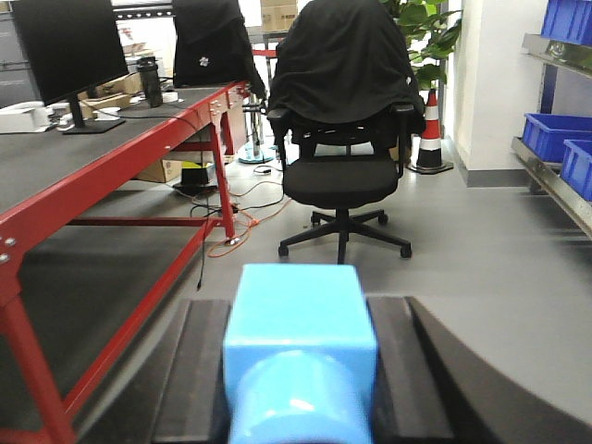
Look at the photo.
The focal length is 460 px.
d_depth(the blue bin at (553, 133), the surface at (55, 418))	0.80 m
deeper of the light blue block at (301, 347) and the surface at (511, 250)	the surface at (511, 250)
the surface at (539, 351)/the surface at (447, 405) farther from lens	the surface at (539, 351)
